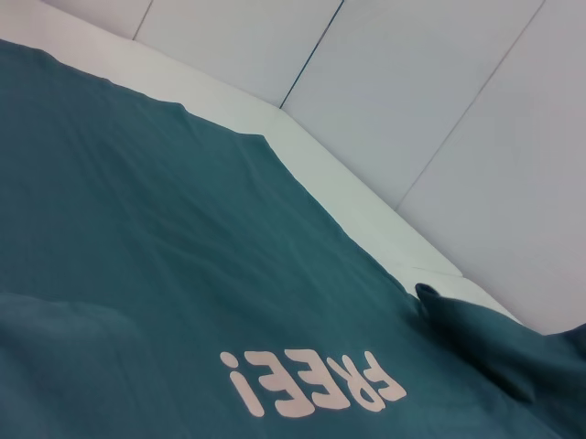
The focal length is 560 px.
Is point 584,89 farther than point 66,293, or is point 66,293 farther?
point 584,89

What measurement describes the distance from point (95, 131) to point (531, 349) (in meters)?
0.458

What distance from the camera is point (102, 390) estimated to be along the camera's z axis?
0.835 feet

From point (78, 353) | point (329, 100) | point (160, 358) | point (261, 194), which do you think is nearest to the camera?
point (78, 353)

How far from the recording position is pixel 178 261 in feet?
1.345

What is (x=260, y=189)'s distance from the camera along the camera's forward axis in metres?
0.655

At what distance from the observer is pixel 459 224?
92.8 centimetres

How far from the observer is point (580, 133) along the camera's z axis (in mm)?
816

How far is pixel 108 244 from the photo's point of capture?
37.8cm

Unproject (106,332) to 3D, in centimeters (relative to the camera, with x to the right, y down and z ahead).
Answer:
(-9.0, 5.4, 27.9)

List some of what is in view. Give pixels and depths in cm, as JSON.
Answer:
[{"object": "white wall", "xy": [412, 82], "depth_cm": 100.4}]

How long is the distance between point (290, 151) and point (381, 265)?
338mm

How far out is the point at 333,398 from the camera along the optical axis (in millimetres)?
376

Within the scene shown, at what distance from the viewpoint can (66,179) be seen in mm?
421

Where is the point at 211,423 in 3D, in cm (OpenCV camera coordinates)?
(-3.9, 10.4, 29.1)

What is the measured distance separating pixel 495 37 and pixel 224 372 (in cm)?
78.8

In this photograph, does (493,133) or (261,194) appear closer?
(261,194)

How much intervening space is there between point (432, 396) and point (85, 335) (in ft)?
0.988
